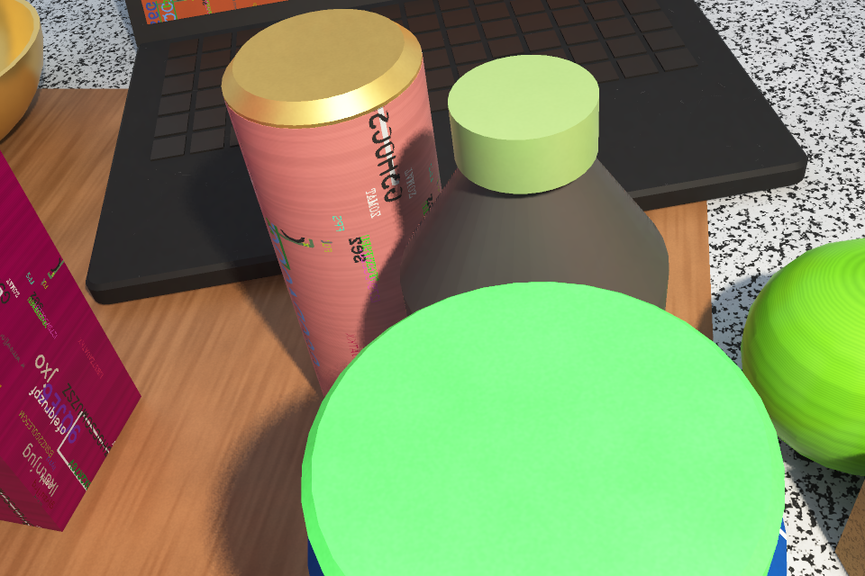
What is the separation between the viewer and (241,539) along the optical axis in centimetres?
28.3

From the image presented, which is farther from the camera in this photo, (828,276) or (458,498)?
(828,276)

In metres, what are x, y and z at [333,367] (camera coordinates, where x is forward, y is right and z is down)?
(0.283, -0.032, 0.026)

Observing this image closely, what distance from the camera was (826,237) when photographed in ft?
1.137

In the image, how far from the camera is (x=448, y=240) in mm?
190

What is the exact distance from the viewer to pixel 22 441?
0.883 ft

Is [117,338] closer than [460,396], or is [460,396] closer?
[460,396]

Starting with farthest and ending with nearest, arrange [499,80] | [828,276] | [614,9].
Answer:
1. [614,9]
2. [828,276]
3. [499,80]

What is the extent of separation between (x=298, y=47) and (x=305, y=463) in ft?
0.437

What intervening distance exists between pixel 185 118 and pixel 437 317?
0.327 meters

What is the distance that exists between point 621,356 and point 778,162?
25.8 centimetres

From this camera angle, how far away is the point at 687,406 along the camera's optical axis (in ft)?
0.430

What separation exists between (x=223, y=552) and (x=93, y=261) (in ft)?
0.497

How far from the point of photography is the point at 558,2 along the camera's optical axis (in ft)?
1.560

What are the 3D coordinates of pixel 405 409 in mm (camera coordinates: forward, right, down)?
(137, -4, 19)

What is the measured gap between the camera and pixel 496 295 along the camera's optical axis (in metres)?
0.152

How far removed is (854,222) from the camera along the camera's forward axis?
350 millimetres
